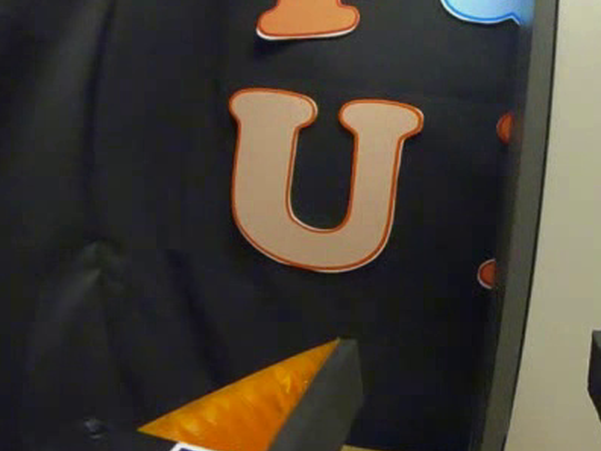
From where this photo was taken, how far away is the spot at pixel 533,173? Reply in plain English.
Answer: Roughly 28.4 centimeters.
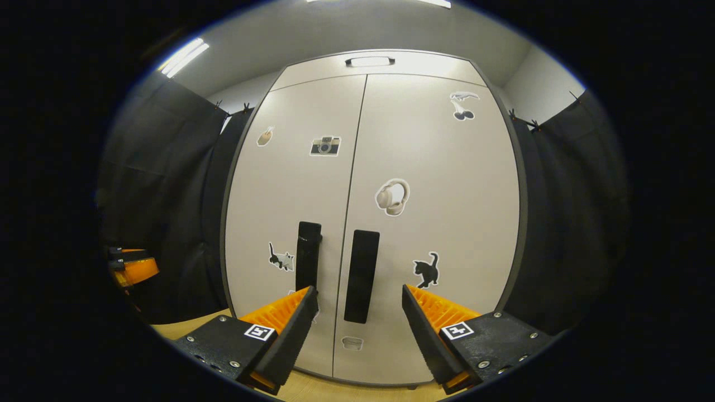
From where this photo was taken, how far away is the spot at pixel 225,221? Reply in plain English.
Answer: Roughly 30.0 centimeters.
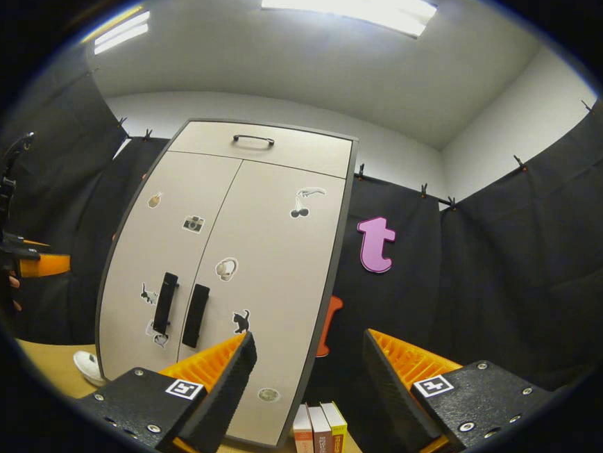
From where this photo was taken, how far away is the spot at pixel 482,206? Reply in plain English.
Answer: Roughly 74.3 centimeters.
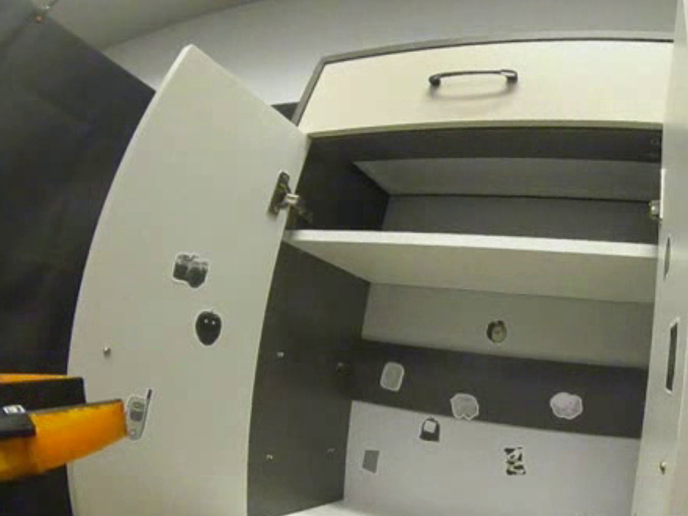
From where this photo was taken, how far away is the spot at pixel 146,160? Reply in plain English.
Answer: Roughly 49.9 centimeters.
